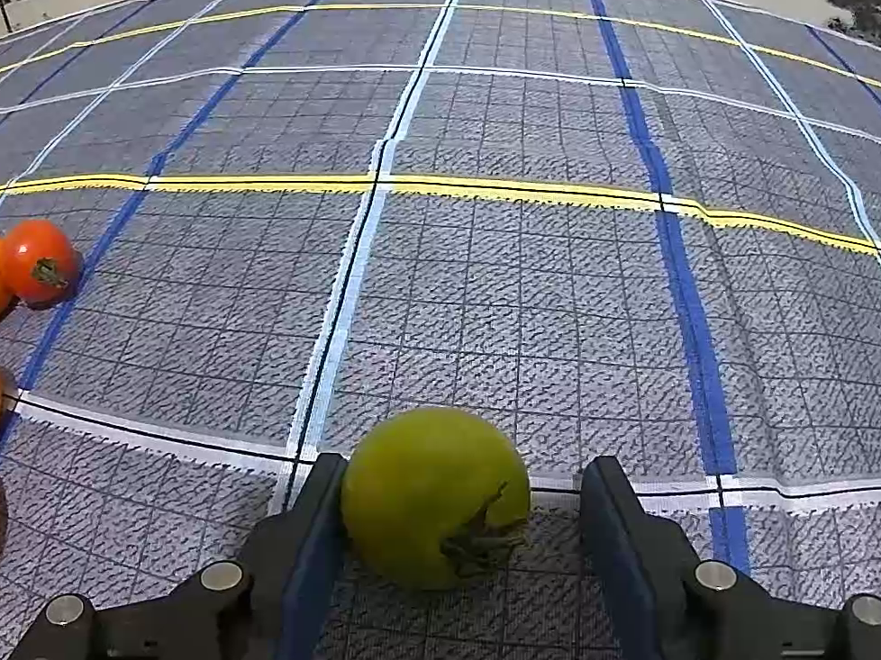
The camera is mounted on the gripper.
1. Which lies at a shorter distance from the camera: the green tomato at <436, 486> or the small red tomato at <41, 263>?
the green tomato
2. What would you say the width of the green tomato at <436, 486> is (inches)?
1.4 in
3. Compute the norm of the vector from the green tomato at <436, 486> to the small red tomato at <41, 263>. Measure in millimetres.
158 mm
